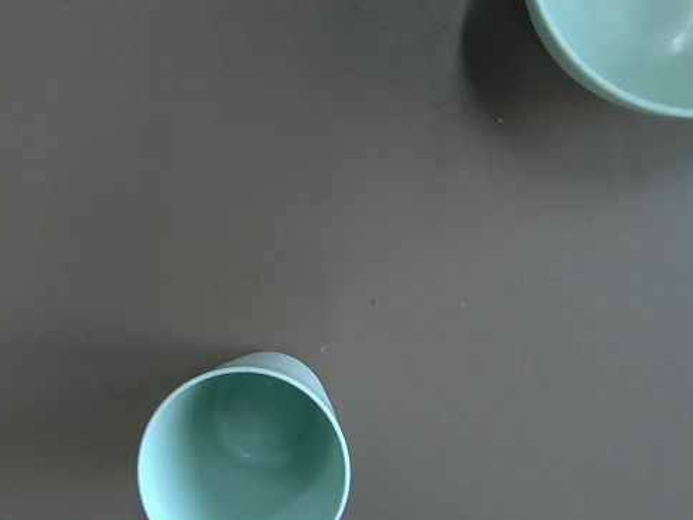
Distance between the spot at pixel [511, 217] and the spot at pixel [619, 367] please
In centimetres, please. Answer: That's roughly 8.6 cm.
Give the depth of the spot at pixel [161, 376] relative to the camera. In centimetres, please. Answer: Approximately 31.6 cm.
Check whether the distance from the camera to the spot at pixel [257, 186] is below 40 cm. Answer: yes
